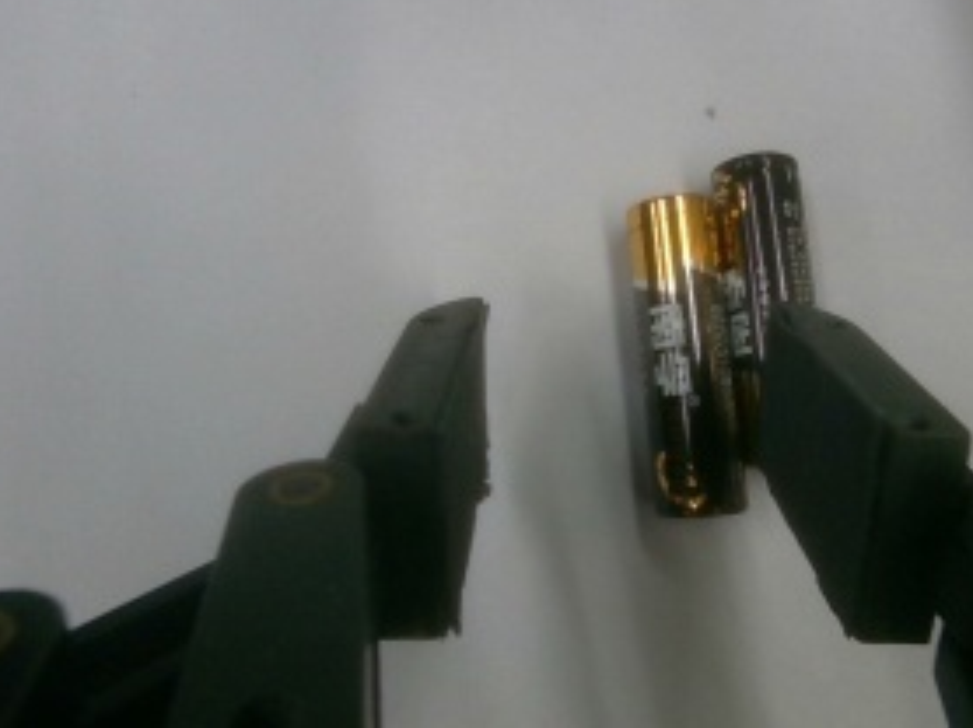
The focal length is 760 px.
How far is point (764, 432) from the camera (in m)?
0.091
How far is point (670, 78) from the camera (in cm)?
13.3
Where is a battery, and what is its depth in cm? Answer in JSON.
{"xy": [673, 229], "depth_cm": 11.5}
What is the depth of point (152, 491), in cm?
11.7
